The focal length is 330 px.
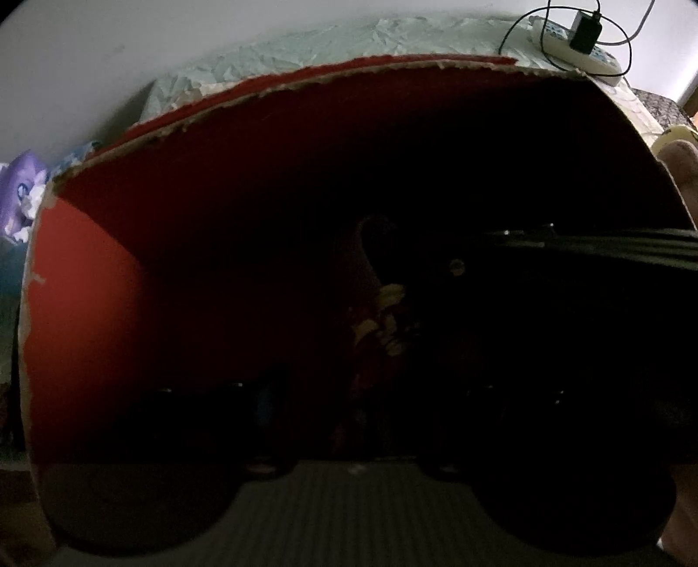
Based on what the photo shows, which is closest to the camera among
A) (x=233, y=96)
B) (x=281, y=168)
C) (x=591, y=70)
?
(x=233, y=96)

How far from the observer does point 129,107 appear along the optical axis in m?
0.354

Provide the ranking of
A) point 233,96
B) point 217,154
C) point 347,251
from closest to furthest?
point 233,96
point 217,154
point 347,251

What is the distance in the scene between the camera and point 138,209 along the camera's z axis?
0.447ft

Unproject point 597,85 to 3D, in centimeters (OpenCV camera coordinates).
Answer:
(13.4, -11.2, 11.2)

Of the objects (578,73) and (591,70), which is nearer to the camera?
(578,73)

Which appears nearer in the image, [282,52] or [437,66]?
[437,66]

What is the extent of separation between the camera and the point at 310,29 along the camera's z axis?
0.352 meters

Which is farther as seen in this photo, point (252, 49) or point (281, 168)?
point (252, 49)

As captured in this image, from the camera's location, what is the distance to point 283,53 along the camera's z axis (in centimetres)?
32.6

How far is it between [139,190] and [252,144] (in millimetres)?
61

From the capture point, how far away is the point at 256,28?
13.04 inches

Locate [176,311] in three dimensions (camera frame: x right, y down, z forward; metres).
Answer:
(-0.122, 0.016, 0.194)

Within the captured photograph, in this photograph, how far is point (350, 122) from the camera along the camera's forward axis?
0.438ft

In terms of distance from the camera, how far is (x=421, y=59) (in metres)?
0.112

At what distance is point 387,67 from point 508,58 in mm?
68

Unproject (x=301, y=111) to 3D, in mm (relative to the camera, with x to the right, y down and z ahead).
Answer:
(-23, -74, 120)

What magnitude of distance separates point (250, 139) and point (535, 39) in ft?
1.769

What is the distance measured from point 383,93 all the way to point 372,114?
1.2 centimetres

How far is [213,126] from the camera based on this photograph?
0.111m

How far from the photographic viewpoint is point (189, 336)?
0.616 feet

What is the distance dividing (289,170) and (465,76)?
98 mm

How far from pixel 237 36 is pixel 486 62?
40.6 centimetres
